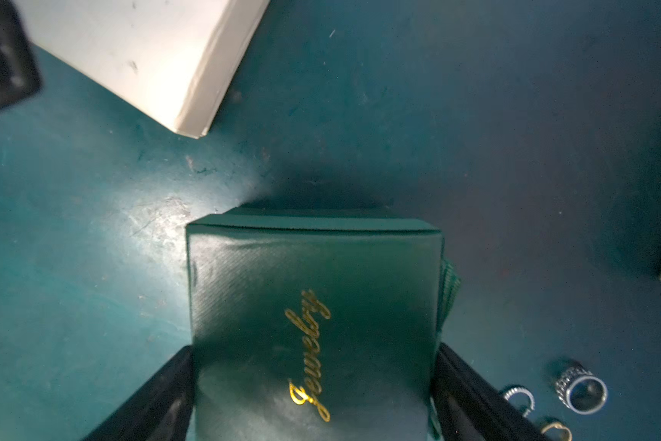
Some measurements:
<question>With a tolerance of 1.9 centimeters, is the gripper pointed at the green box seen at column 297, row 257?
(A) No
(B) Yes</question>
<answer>(A)</answer>
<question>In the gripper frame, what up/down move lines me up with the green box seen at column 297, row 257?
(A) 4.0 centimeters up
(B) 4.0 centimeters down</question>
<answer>(A)</answer>
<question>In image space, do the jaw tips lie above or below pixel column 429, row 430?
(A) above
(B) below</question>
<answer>(A)</answer>
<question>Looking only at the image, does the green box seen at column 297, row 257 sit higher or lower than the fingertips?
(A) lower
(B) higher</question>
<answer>(B)</answer>
